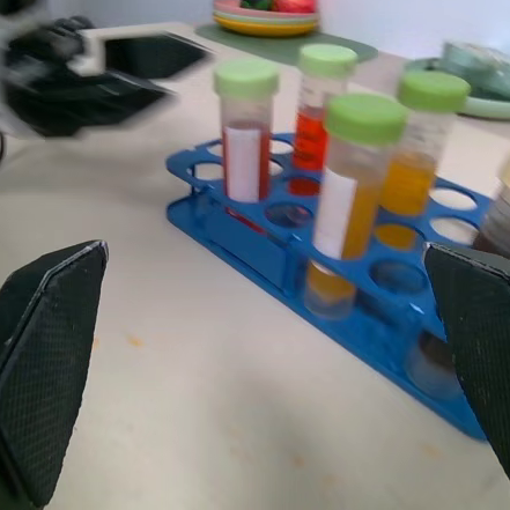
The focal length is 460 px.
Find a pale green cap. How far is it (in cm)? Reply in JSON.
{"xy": [242, 79], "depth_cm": 22.8}
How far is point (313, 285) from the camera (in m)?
0.25
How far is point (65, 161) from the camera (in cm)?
39.8
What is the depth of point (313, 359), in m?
0.23
